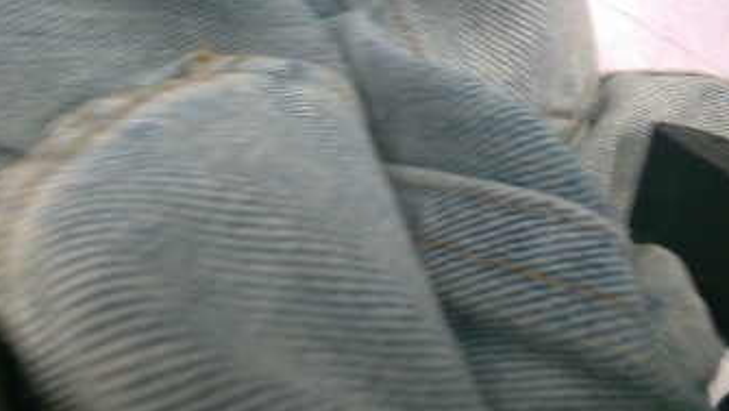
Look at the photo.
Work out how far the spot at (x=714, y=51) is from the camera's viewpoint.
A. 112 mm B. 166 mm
B. 166 mm
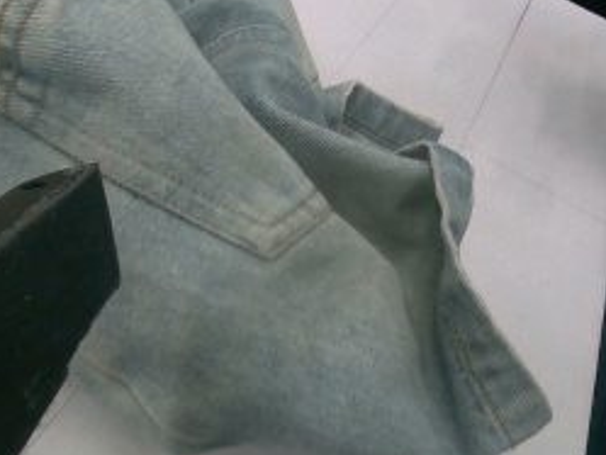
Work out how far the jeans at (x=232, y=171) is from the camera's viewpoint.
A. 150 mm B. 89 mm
A. 150 mm
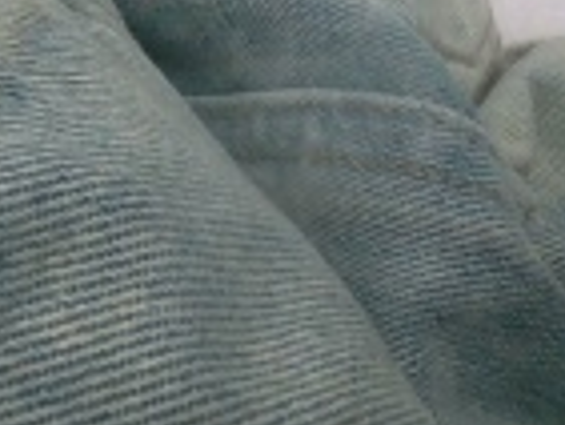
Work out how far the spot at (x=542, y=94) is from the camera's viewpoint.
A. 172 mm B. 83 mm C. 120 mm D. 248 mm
A. 172 mm
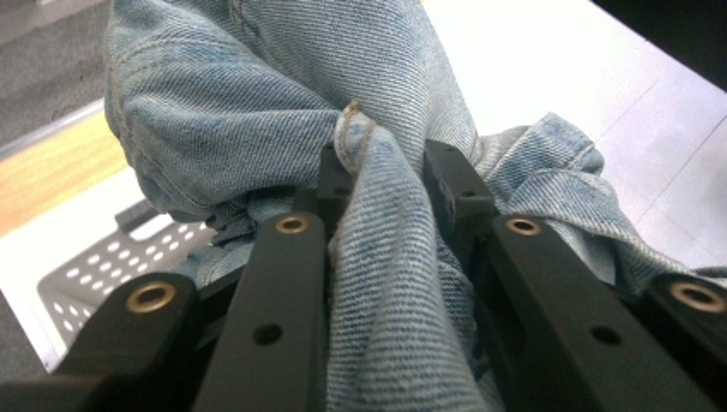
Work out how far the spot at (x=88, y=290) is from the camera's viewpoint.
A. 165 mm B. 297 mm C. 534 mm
B. 297 mm
